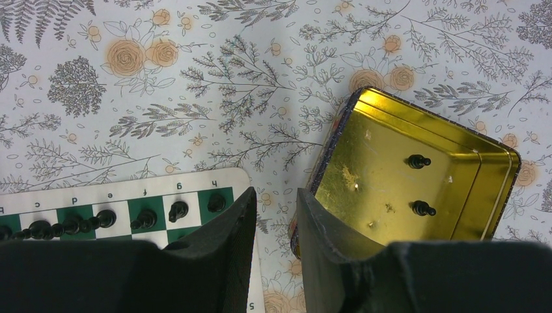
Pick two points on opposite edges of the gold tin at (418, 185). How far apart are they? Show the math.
Real size ≈ 17.5 cm
Edges: (326, 145), (498, 220)
Size in the image = √((498 - 326)² + (220 - 145)²) = 188 px
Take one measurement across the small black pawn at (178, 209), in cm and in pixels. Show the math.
Real size ≈ 2.3 cm
Edges: (168, 216), (186, 204)
Size in the image = √((186 - 168)² + (216 - 204)²) = 22 px
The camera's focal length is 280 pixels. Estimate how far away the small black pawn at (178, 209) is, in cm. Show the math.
Depth = focal length · real size / size in the image = 280 · 2.3 / 22 = 29.3 cm
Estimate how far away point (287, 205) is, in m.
0.304
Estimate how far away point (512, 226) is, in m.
0.315
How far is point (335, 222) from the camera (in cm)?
9.7
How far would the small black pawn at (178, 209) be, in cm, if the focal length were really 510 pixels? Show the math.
Depth = focal length · real size / size in the image = 510 · 2.3 / 22 = 53.3 cm
